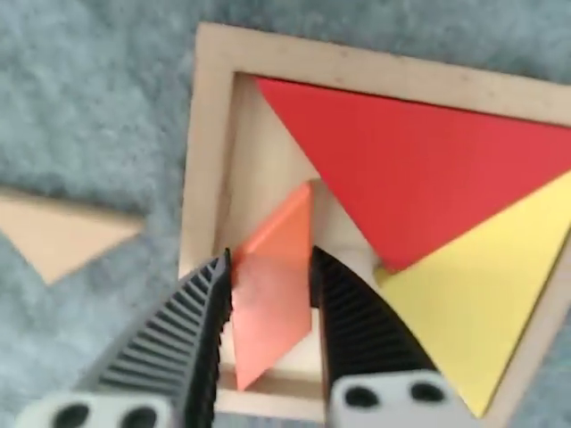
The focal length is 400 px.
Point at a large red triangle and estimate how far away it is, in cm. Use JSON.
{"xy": [420, 170], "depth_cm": 11.4}
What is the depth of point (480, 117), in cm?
10.8
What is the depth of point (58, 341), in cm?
14.2
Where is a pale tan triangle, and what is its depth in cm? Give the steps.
Pixel: (54, 236)
Edges: (55, 279), (72, 204)
Span in the image = sqrt((72 - 55)^2 + (279 - 204)^2) = 77 px
Real span: about 2.4 cm
Distance from the camera = focal length * real span / span in the image = 400 * 2.4 / 77 = 12.5 cm
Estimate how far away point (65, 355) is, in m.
0.145
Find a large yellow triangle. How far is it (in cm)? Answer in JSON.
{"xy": [481, 303], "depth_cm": 13.1}
